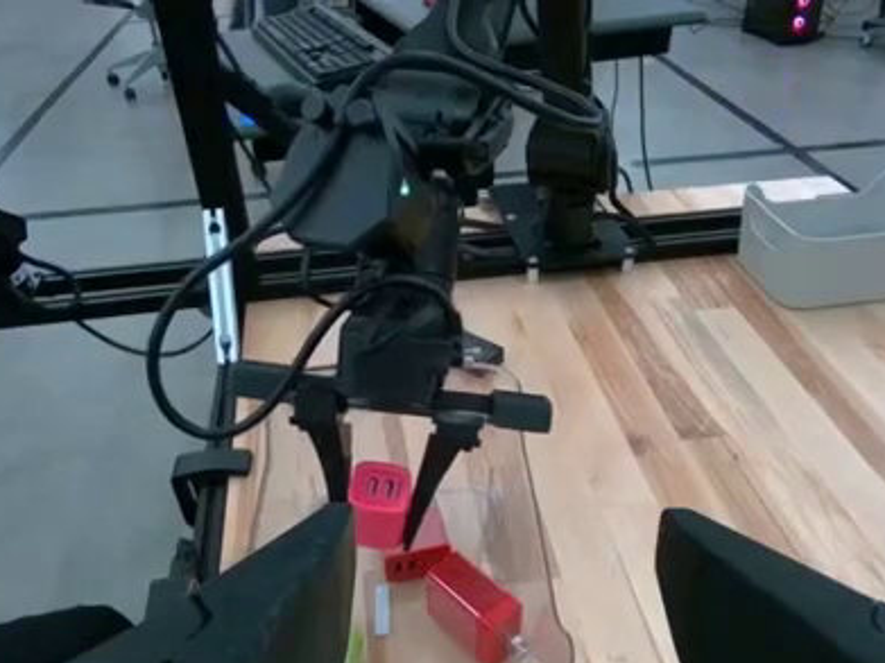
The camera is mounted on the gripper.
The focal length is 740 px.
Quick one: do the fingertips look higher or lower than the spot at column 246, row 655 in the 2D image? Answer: Higher.
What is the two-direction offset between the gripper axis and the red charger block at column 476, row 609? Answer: Right by 1.1cm / down by 20.1cm.
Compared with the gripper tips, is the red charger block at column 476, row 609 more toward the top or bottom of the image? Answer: Bottom.
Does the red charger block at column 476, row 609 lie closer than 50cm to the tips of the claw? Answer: Yep.
